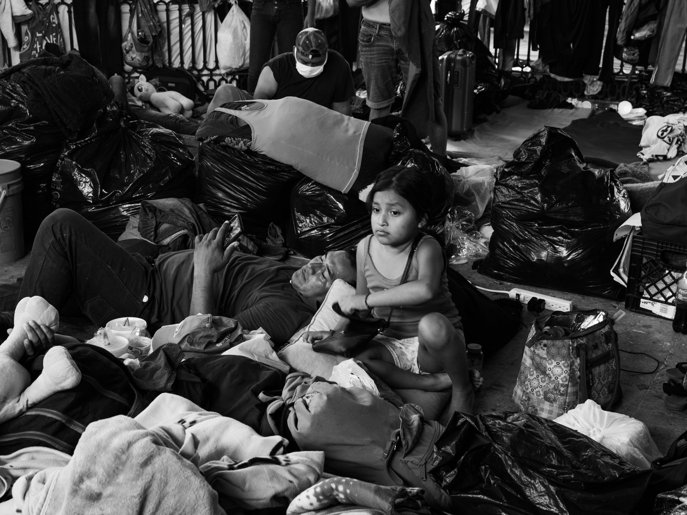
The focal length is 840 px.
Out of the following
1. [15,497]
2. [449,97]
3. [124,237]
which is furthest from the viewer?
[449,97]

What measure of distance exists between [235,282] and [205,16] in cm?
636

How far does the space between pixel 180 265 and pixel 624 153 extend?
501 cm

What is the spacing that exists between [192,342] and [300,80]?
2.98 metres

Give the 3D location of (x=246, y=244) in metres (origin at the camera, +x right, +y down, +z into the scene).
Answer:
(-0.49, -0.07, 4.25)

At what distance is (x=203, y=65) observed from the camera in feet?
31.1

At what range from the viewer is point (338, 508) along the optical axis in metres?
2.03

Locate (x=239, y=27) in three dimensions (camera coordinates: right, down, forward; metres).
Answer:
(-1.16, -2.57, 9.33)

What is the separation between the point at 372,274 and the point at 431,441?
1046 millimetres

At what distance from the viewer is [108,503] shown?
1.88 metres

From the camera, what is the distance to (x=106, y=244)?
3.68 meters

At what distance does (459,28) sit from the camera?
854 cm

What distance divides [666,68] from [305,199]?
647cm

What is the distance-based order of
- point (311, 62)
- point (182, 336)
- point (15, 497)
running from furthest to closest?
1. point (311, 62)
2. point (182, 336)
3. point (15, 497)

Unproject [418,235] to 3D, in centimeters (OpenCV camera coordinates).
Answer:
(29, -8, 327)

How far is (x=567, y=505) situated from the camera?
82.5 inches

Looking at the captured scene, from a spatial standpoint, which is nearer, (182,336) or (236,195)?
(182,336)

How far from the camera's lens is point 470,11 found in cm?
1023

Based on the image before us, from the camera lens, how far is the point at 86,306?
3.75 meters

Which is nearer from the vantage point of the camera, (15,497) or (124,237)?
(15,497)

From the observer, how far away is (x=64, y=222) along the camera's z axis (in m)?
3.59

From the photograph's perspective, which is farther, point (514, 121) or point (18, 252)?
point (514, 121)

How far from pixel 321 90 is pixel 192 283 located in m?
2.46
